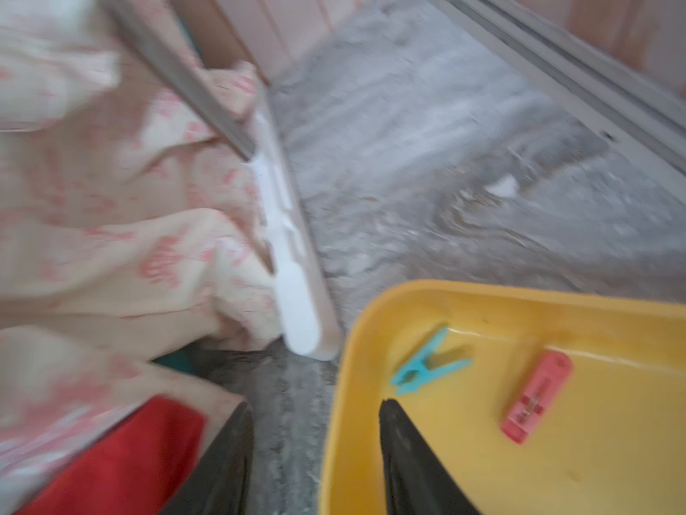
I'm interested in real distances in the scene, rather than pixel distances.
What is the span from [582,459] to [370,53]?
1.394ft

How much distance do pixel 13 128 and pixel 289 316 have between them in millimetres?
210

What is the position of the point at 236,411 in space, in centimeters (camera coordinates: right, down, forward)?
(-3.2, 4.3, 8.5)

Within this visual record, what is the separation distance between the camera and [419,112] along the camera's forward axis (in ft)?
1.037

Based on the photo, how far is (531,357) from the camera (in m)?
0.206

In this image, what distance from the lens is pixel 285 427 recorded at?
0.257 m

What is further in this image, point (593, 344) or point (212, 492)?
point (593, 344)

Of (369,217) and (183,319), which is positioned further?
(369,217)

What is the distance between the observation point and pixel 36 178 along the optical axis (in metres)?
0.191

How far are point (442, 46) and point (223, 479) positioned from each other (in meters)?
0.409

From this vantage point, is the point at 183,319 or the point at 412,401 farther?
the point at 183,319

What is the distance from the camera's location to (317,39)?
42.6 cm

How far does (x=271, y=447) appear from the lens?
256 mm

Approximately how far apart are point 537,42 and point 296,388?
1.296ft

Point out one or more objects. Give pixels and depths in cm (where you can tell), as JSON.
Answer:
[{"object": "yellow tray", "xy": [370, 312]}, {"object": "coral clothespin", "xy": [535, 397], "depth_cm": 19.2}, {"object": "light-blue clothespin", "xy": [420, 367], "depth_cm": 22.0}]

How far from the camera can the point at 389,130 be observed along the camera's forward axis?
325 mm

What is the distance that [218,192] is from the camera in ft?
1.133

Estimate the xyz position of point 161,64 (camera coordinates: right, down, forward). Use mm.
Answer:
(-133, -132, 199)
